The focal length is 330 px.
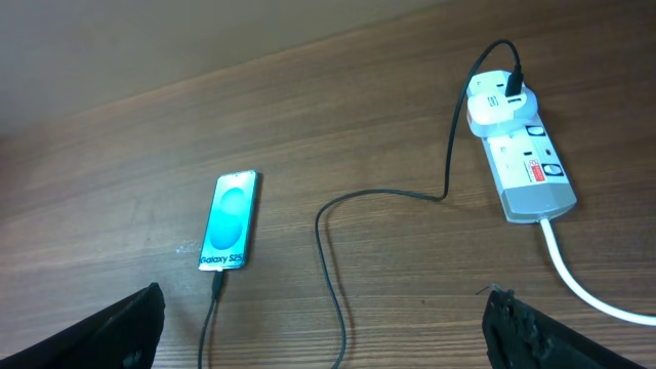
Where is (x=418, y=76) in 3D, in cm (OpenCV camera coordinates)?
(14.3, -16.3, 50.6)

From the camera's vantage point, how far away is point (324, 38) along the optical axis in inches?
24.62

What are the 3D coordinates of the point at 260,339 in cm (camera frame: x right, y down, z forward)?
(-7.1, 17.4, 36.9)

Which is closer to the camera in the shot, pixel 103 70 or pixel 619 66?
pixel 619 66

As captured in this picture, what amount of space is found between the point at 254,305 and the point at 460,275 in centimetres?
23.4

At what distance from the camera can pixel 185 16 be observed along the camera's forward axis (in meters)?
0.581

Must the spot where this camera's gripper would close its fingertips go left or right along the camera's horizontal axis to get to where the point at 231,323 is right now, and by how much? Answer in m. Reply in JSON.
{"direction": "left", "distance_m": 0.110}

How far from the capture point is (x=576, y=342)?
6.4cm

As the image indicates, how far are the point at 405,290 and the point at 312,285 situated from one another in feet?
0.345

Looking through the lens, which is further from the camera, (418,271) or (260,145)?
(260,145)

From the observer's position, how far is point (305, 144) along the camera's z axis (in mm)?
501

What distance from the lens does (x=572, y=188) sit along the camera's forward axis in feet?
1.166

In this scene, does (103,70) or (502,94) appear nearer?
(502,94)

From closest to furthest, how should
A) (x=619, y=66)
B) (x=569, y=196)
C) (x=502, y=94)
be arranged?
1. (x=569, y=196)
2. (x=502, y=94)
3. (x=619, y=66)

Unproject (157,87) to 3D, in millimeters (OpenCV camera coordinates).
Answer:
(-360, -206, 710)

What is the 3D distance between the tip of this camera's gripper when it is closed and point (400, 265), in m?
0.289

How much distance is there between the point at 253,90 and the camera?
23.88 inches

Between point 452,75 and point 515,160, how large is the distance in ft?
0.604

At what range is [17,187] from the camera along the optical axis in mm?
675

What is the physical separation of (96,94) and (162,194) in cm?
36.7

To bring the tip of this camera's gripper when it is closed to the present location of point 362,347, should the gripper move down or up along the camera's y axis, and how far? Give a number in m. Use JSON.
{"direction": "down", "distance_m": 0.132}

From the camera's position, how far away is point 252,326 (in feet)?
1.244

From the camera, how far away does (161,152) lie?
59.3 cm

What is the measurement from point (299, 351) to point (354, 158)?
0.248m

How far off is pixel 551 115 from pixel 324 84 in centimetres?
33.0

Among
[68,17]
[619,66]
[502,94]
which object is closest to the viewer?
[502,94]

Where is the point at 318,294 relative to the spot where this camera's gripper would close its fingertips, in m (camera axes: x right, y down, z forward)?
(-0.007, 0.091, 0.281)
